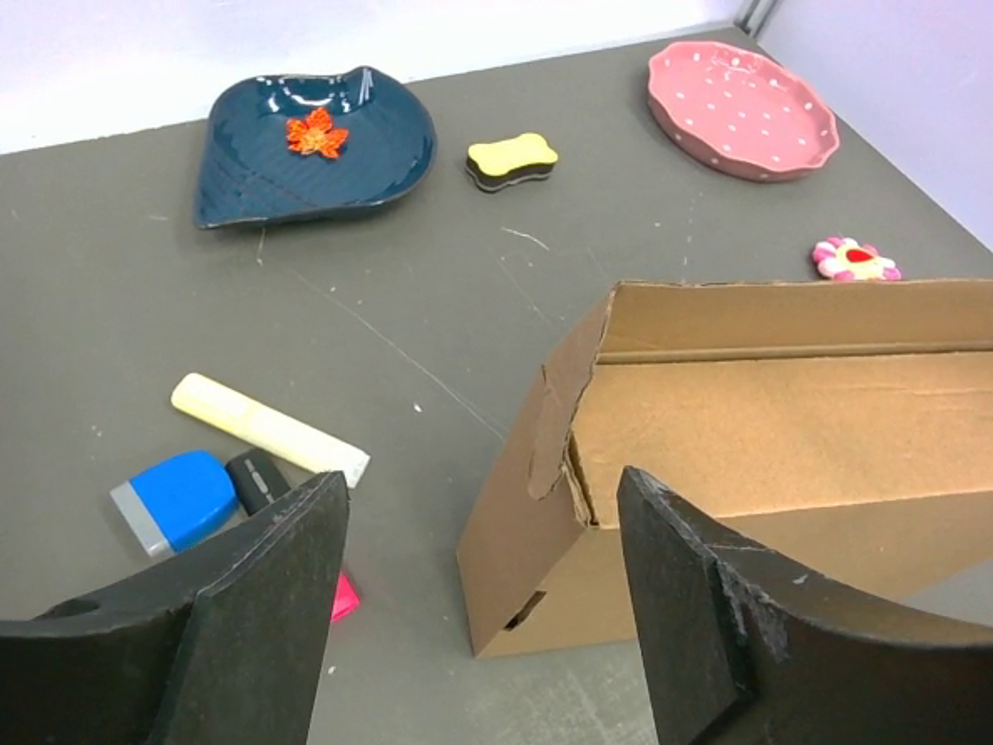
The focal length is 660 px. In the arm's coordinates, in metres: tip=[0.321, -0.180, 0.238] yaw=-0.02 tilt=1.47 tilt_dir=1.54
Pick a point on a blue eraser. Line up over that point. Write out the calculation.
Blue eraser: pixel (174, 503)
Where the gripper would land: (403, 684)
Gap right in the picture ≈ -0.125 m
Gap up in the picture ≈ 0.075 m
Picture right, in the arm's axes = (cos(yaw), sin(yaw)) = (cos(-0.02), sin(-0.02)) = (1.000, -0.020)
Picture up, in the arm's axes = (-sin(yaw), cos(yaw)) = (0.020, 1.000)
Move = gap right * picture right + gap up * picture up = -0.125 * (1.000, -0.020) + 0.075 * (0.020, 1.000) = (-0.123, 0.077) m
New position = tip + move = (0.321, -0.180) + (-0.123, 0.077) = (0.198, -0.103) m
Distance to move = sqrt((-0.123)^2 + 0.077^2) = 0.145 m
Already lined up (within 0.02 m)? 0.145 >= 0.02, so no
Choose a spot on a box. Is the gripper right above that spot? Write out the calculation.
Box: pixel (823, 414)
Where the gripper would land: (403, 684)
Gap right in the picture ≈ 0.129 m
Gap up in the picture ≈ 0.060 m
Picture right, in the arm's axes = (cos(yaw), sin(yaw)) = (cos(-0.02), sin(-0.02)) = (1.000, -0.020)
Picture up, in the arm's axes = (-sin(yaw), cos(yaw)) = (0.020, 1.000)
Move = gap right * picture right + gap up * picture up = 0.129 * (1.000, -0.020) + 0.060 * (0.020, 1.000) = (0.130, 0.057) m
New position = tip + move = (0.321, -0.180) + (0.130, 0.057) = (0.451, -0.123) m
Distance to move = sqrt(0.130^2 + 0.057^2) = 0.142 m
Lined up (within 0.02 m)? 0.142 >= 0.02, so no
